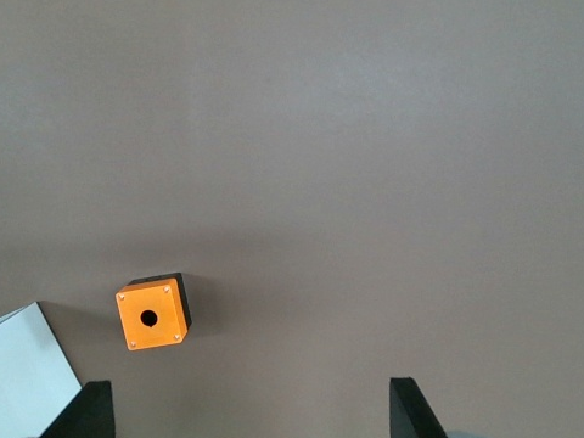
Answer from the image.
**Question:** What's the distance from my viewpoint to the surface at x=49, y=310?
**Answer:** 64.8 centimetres.

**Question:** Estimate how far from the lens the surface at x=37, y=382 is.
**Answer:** 57.4 centimetres.

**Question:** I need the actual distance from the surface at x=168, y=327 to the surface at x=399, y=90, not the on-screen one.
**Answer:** 42.0 centimetres.

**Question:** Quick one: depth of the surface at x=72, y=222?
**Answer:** 62.9 centimetres.

